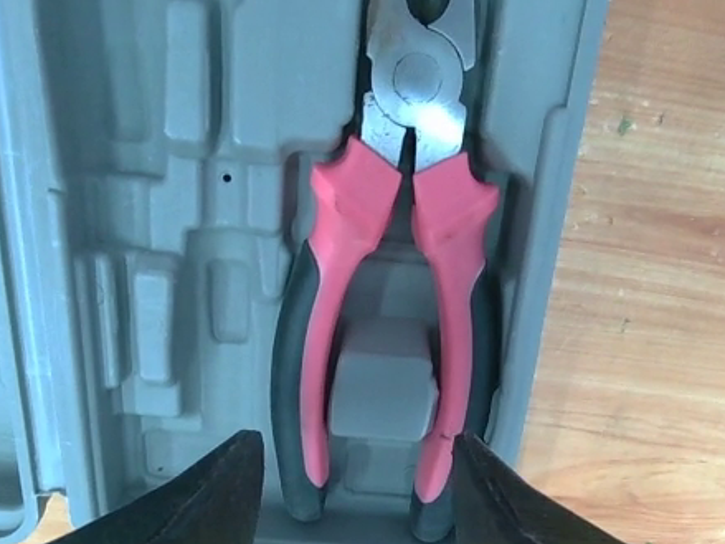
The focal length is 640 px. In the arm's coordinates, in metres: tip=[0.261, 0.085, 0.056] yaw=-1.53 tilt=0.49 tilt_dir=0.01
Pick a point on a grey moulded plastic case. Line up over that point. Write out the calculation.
Grey moulded plastic case: at (93, 146)
Going straight down, the gripper lands at: (357, 400)
Error right in the picture ≈ -0.064 m
Error up in the picture ≈ 0.066 m
Picture right, in the arm's axes = (cos(yaw), sin(yaw)) = (cos(-1.53), sin(-1.53)) = (0.041, -0.999)
Picture up, in the arm's axes = (-sin(yaw), cos(yaw)) = (0.999, 0.041)
Move = error right * picture right + error up * picture up = -0.064 * (0.041, -0.999) + 0.066 * (0.999, 0.041) = (0.063, 0.067) m
Goal = tip + move = (0.261, 0.085) + (0.063, 0.067) = (0.324, 0.152) m
Distance to move = sqrt(0.063^2 + 0.067^2) = 0.092 m
Lined up before moving (within 0.02 m)? 0.092 >= 0.02, so no
